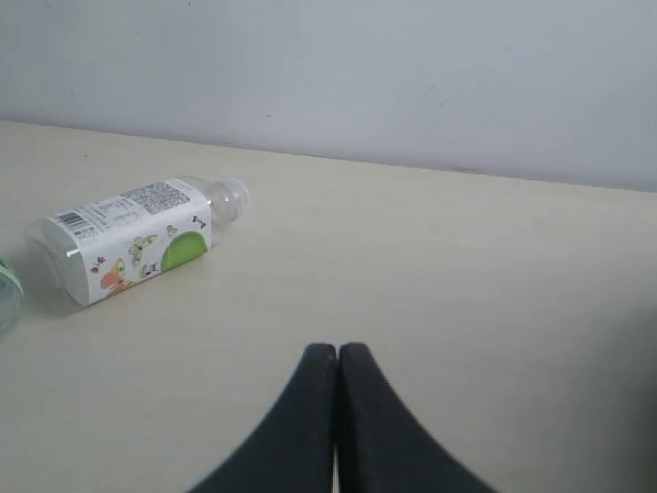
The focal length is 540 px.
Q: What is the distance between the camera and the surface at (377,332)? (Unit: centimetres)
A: roughly 38.9 cm
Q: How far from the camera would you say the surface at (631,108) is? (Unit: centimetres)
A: roughly 59.9 cm
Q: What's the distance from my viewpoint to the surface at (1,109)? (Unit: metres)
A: roughly 0.686 m
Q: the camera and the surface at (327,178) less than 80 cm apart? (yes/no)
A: yes
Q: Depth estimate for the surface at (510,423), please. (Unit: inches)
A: roughly 12.9 in
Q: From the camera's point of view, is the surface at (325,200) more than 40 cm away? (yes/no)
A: yes
